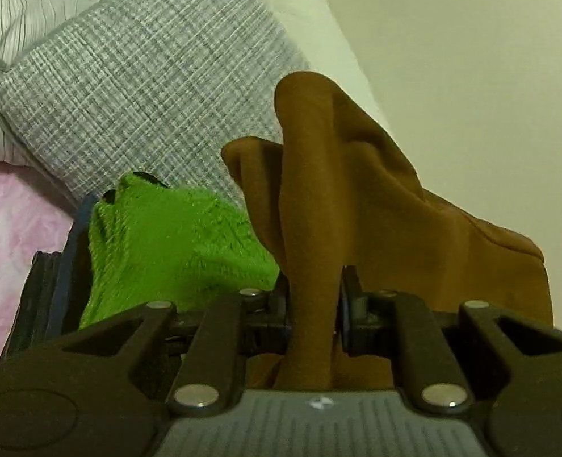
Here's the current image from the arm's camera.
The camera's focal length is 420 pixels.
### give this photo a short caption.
gripper holding up brown cloth

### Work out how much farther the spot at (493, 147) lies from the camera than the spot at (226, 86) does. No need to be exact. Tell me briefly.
Depth difference is 0.15 m.

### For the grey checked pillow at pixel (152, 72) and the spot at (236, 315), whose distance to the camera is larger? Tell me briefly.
The grey checked pillow at pixel (152, 72) sits farther back.

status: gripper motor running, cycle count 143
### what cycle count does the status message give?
the cycle count is 143.

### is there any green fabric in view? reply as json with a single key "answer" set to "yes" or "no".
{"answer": "yes"}

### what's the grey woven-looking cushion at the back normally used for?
it's normally used for resting your head or leaning on.

